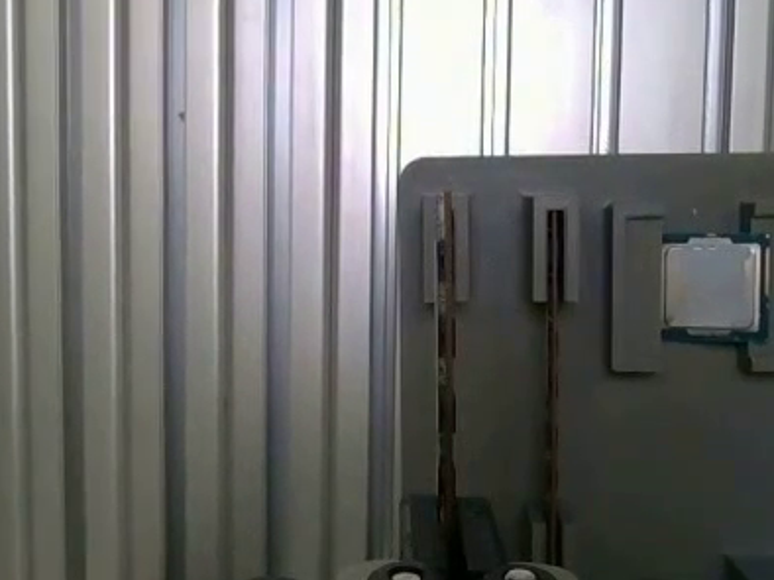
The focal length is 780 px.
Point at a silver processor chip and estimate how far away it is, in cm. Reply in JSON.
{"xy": [714, 272], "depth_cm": 26.2}
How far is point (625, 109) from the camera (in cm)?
27.4
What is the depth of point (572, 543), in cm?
27.6
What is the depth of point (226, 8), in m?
0.281
